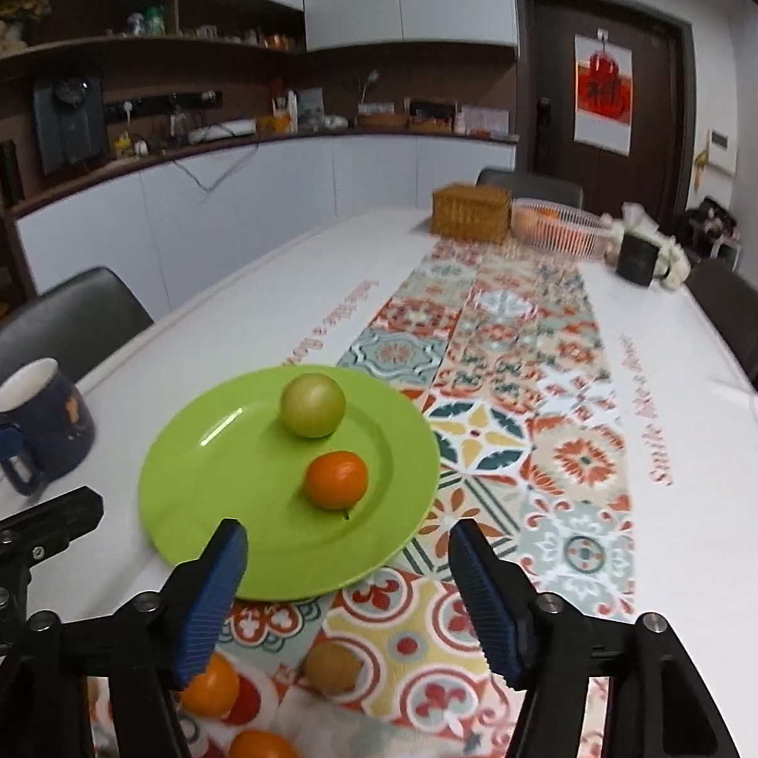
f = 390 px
Now find how far the dark blue mug at (x=38, y=397) is from the green apple at (x=311, y=405). Measure in mm. Number only.
233
how far between the orange at (x=336, y=476) and the green plate at (x=224, y=457)
Measure in mm. Number only.
107
Is the orange at (x=336, y=476)'s width under 90 millimetres?
yes
